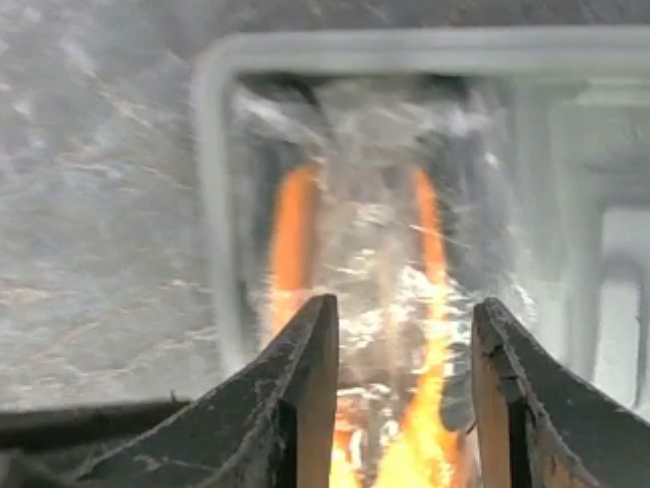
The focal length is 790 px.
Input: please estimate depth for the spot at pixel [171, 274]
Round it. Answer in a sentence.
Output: The estimated depth of the spot at pixel [171, 274] from the camera is 23 centimeters.
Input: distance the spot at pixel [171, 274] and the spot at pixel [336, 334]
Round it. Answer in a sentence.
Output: The vector from the spot at pixel [171, 274] to the spot at pixel [336, 334] has a length of 10 centimeters.
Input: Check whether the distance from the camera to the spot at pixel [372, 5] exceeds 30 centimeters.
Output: No
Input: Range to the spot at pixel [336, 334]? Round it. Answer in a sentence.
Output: The distance between the lens and the spot at pixel [336, 334] is 14 centimeters.
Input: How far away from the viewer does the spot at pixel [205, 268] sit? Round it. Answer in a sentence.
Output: The camera depth at the spot at pixel [205, 268] is 23 centimeters.
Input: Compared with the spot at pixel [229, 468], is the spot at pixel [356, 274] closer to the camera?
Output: No
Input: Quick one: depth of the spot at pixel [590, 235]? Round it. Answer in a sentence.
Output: Relative to the camera, the spot at pixel [590, 235] sits at a depth of 18 centimeters.
